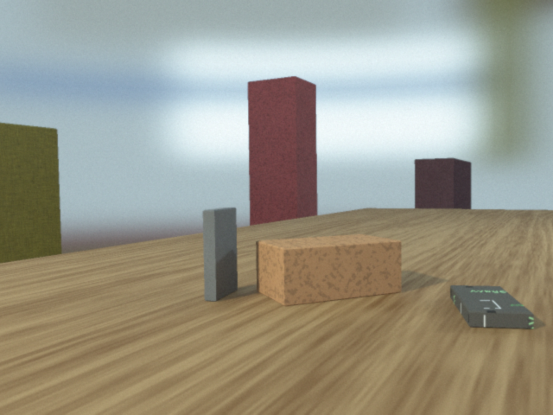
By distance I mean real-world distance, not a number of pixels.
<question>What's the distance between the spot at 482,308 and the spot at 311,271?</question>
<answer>0.105 m</answer>
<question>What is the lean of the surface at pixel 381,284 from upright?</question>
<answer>0 deg</answer>
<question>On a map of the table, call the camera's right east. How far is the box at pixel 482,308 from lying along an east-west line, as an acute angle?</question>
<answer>79 deg</answer>
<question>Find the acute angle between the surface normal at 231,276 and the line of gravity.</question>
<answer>90 deg</answer>
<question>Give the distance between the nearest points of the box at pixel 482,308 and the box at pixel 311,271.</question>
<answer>0.034 m</answer>
